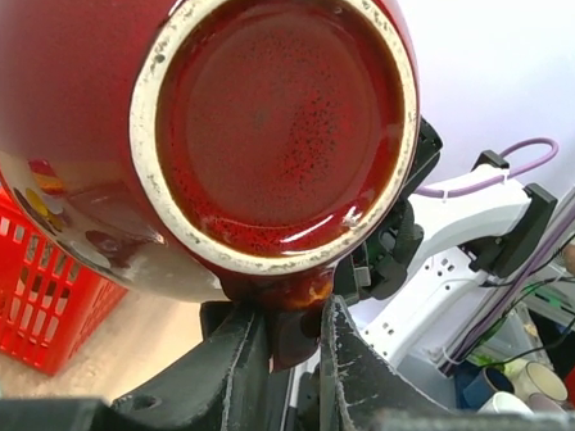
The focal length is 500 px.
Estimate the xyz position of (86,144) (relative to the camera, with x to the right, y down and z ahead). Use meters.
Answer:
(-0.037, -0.013, 0.095)

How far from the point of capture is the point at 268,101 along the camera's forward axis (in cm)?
10.2

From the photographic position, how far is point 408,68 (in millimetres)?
105

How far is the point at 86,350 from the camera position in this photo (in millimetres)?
659

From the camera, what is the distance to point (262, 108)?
102mm

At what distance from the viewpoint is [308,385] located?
2.400 ft

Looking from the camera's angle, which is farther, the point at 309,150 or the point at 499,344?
the point at 499,344

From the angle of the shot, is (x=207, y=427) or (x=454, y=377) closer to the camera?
(x=207, y=427)

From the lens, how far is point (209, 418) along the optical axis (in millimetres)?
75

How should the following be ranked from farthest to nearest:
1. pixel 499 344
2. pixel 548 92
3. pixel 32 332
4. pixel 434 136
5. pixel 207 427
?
pixel 499 344
pixel 548 92
pixel 32 332
pixel 434 136
pixel 207 427

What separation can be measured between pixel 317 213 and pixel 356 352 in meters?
0.03

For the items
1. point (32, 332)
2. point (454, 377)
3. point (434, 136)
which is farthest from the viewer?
point (454, 377)

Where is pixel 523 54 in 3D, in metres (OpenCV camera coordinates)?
(0.337, -0.231, 0.692)

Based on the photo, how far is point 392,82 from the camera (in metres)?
0.11

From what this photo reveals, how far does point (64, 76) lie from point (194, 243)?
38 millimetres

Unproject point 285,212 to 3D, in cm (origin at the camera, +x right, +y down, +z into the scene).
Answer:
(0.0, -0.1, 11.2)

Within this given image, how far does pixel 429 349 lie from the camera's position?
36.53 inches

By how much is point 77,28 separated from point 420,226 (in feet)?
1.15

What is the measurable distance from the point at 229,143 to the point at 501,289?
0.84 meters

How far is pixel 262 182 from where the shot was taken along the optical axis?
0.11 meters

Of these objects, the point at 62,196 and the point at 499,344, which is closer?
the point at 62,196

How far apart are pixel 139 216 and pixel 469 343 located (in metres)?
0.92
